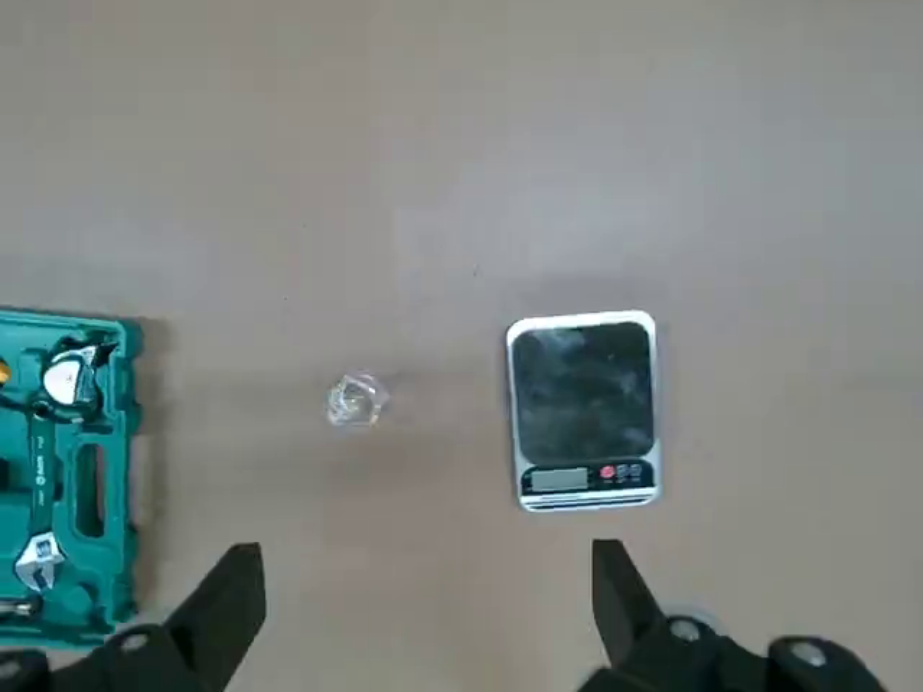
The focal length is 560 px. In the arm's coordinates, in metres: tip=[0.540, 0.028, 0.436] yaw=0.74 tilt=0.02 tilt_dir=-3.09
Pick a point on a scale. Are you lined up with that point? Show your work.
Scale: pixel (583, 408)
Where the gripper would land: (462, 357)
Gap right in the picture ≈ 0.122 m
Gap up in the picture ≈ -0.049 m
Picture right, in the arm's axes = (cos(yaw), sin(yaw)) = (cos(0.74), sin(0.74)) = (0.738, 0.674)
Picture up, in the arm's axes = (-sin(yaw), cos(yaw)) = (-0.674, 0.738)
Move = gap right × picture right + gap up × picture up = 0.122 × (0.738, 0.674) + (-0.049) × (-0.674, 0.738) = (0.123, 0.046) m
New position = tip + move = (0.540, 0.028) + (0.123, 0.046) = (0.663, 0.074) m
Distance to move = √(0.123² + 0.046²) = 0.131 m
Lined up (within 0.02 m)? 0.131 ≥ 0.02, so no
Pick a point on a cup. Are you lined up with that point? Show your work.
Cup: pixel (355, 400)
Where the gripper would land: (462, 357)
Gap right in the picture ≈ -0.114 m
Gap up in the picture ≈ -0.045 m
Picture right, in the arm's axes = (cos(yaw), sin(yaw)) = (cos(0.74), sin(0.74)) = (0.738, 0.674)
Picture up, in the arm's axes = (-sin(yaw), cos(yaw)) = (-0.674, 0.738)
Move = gap right × picture right + gap up × picture up = -0.114 × (0.738, 0.674) + (-0.045) × (-0.674, 0.738) = (-0.054, -0.110) m
New position = tip + move = (0.540, 0.028) + (-0.054, -0.110) = (0.486, -0.082) m
Distance to move = √((-0.054)² + (-0.110)²) = 0.123 m
Lined up (within 0.02 m)? 0.123 ≥ 0.02, so no
